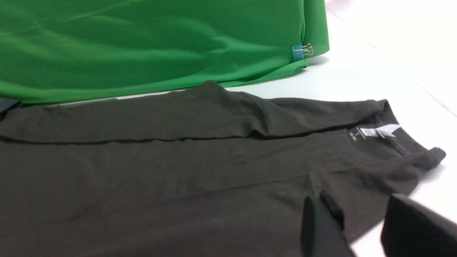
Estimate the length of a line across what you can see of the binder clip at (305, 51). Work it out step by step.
True size ≈ 4.4 cm
Endpoints: (292, 53), (313, 50)
Apparent size = √((313 - 292)² + (53 - 50)²) = 21 px
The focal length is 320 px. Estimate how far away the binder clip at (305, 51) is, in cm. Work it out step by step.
Depth = focal length × true size / apparent size = 320 × 4.4 / 21 = 67.0 cm
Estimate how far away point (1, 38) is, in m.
0.639
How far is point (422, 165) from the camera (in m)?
0.350
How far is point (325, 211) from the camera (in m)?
0.097
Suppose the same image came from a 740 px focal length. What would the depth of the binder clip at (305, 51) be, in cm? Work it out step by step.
Depth = focal length × true size / apparent size = 740 × 4.4 / 21 = 155.0 cm
